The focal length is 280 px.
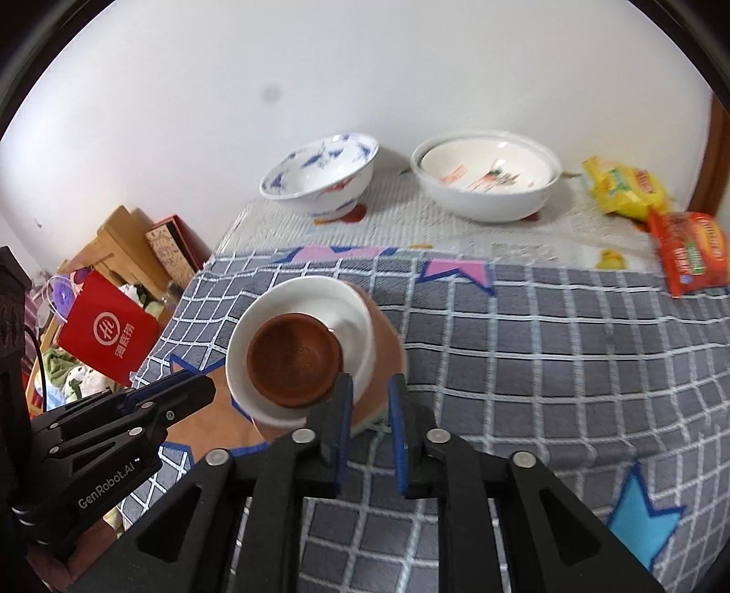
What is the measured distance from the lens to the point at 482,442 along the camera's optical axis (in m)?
0.182

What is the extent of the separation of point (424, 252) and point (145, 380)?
0.401 metres

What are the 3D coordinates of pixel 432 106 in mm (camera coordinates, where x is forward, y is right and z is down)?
(341, 95, -313)

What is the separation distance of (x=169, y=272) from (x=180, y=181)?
0.324m

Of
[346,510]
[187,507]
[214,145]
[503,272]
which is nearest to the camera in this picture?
[187,507]

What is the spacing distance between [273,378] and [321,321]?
0.058m

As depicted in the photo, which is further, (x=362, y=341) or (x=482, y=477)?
(x=362, y=341)

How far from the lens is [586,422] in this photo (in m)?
0.169

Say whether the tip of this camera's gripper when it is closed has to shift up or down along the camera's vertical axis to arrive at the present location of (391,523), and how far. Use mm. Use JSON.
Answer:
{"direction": "down", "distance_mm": 126}

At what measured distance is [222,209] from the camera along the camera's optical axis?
57.6 centimetres

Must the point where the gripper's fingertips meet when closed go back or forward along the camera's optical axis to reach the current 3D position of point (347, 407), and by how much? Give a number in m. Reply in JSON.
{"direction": "back", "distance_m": 0.035}

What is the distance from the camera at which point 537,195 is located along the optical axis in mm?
245

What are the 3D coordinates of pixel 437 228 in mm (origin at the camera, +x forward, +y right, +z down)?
(335, 83, -103)

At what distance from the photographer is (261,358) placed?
20.4 cm

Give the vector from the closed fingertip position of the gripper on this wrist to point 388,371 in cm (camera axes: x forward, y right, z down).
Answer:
(6.8, 1.1, 0.6)

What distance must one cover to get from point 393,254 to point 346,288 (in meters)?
0.119

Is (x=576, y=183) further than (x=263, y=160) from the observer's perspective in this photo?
No

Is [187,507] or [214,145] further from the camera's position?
[214,145]

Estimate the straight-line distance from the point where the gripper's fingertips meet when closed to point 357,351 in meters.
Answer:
0.067

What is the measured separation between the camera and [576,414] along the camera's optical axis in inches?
6.97

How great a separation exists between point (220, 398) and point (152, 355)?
0.169 meters

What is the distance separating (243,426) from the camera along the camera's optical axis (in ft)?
0.788

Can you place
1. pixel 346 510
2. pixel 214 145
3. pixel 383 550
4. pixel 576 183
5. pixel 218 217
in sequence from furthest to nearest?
pixel 218 217 > pixel 214 145 > pixel 576 183 > pixel 346 510 > pixel 383 550

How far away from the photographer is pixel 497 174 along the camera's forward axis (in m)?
0.356

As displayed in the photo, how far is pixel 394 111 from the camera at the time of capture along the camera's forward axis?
359 millimetres

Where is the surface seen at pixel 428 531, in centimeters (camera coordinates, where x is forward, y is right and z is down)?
(15.9, 4.3, 16.5)
